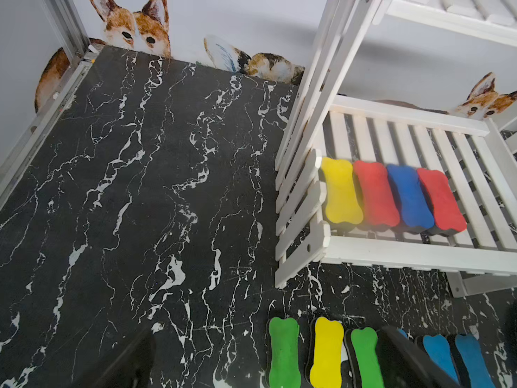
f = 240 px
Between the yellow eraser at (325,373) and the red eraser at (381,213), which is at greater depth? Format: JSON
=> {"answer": "yellow eraser"}
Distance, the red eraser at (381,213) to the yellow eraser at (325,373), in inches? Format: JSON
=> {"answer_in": 7.4}
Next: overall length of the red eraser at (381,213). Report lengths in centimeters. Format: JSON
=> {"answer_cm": 6.5}
